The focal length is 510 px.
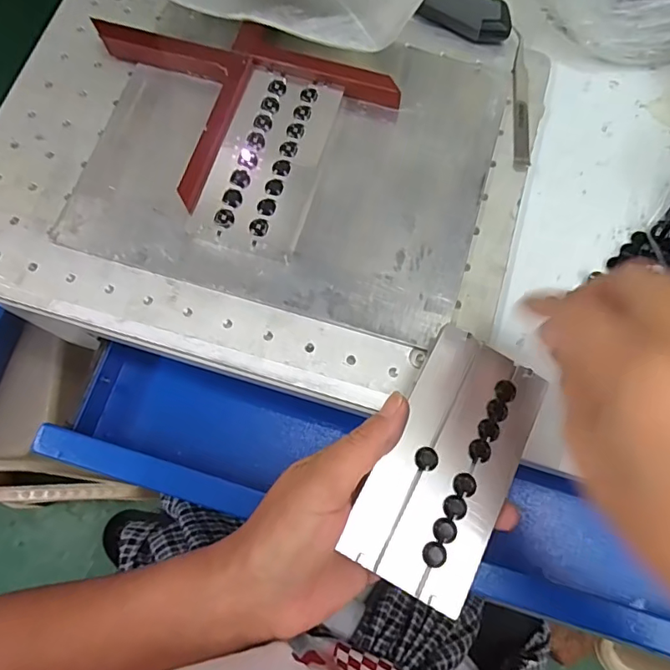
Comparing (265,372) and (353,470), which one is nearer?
(353,470)

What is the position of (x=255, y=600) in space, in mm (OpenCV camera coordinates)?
(-34, 111, 212)

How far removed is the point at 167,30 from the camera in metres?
0.360

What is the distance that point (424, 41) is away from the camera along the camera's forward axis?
1.166 ft

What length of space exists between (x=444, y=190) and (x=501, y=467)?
0.561ft

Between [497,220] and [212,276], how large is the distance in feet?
0.583

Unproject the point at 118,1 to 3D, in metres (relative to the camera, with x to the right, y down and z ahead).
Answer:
(-0.160, -0.246, 0.373)

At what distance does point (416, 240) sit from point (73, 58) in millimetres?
277

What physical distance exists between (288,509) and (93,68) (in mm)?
333

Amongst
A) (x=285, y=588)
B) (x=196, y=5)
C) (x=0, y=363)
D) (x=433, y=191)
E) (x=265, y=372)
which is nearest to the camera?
(x=285, y=588)

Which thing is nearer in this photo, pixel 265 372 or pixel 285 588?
pixel 285 588

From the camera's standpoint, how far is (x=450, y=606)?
0.223 meters

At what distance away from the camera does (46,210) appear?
0.317 m

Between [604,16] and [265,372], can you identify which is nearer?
[265,372]

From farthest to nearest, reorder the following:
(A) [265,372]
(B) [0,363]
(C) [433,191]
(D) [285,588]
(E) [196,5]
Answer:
(B) [0,363]
(E) [196,5]
(C) [433,191]
(A) [265,372]
(D) [285,588]

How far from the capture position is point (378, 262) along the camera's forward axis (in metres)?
0.303

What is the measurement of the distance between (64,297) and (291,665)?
0.231 metres

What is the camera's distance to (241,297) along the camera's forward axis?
0.298 m

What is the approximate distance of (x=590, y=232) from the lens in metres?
0.319

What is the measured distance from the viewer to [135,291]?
30.0 cm

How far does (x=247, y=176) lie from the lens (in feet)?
1.019

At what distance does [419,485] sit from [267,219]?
0.174 metres

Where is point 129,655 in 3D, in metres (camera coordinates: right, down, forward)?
(-0.090, 0.140, 0.221)
